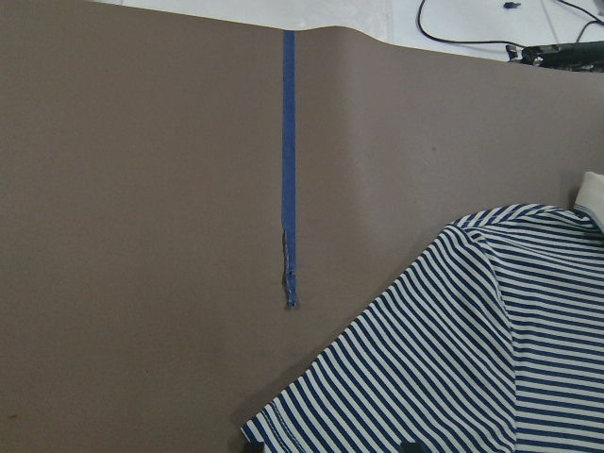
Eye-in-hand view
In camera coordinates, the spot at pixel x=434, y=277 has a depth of 0.304 m.
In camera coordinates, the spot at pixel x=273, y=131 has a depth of 0.342 m.
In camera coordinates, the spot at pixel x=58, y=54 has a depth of 0.342 m.
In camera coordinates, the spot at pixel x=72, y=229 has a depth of 0.281 m.
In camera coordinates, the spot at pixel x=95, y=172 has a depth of 0.302 m.
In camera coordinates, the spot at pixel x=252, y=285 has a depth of 0.283 m.
